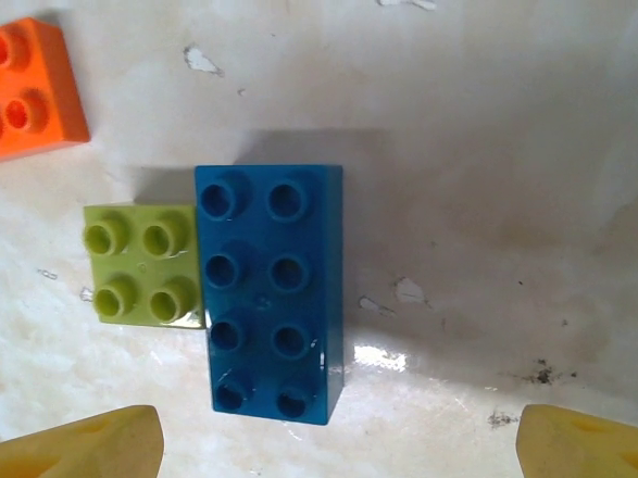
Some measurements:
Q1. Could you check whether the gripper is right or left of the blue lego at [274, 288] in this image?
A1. right

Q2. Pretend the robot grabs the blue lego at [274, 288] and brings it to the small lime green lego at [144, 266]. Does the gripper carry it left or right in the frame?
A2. left

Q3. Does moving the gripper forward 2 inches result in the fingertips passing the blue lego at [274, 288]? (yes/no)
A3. Yes.

